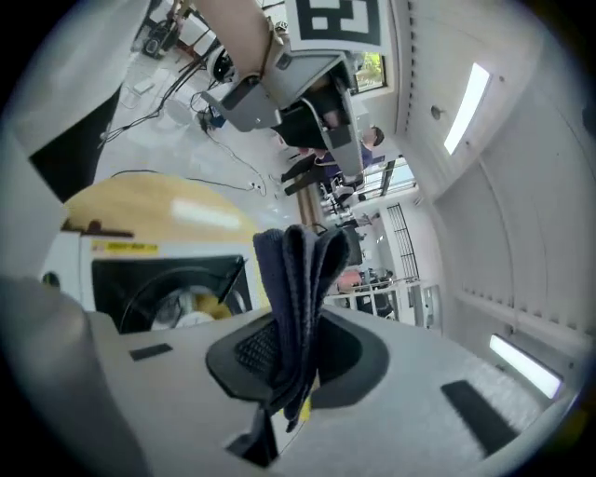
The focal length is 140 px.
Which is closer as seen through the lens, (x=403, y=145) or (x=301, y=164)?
(x=301, y=164)

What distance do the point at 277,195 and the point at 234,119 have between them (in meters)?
2.069

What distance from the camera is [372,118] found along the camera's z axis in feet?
7.467

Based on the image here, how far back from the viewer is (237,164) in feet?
4.679

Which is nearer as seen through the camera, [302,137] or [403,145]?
[302,137]

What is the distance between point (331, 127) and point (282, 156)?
9.388ft

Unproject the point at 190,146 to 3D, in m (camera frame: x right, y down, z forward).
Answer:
(-0.943, -0.765, 0.918)

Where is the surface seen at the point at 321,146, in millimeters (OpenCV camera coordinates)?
(26, -100, 143)

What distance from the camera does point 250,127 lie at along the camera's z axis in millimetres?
113

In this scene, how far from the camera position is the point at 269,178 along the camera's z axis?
78.26 inches

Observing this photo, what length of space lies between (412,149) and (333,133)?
391.4 centimetres

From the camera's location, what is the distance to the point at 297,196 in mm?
2751

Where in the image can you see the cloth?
[301, 271]

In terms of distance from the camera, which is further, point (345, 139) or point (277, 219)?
point (277, 219)

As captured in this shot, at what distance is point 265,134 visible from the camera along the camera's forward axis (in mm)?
2140

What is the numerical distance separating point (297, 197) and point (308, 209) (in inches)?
13.59

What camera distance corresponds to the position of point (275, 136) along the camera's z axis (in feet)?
7.474

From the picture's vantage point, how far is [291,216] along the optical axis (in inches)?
91.38
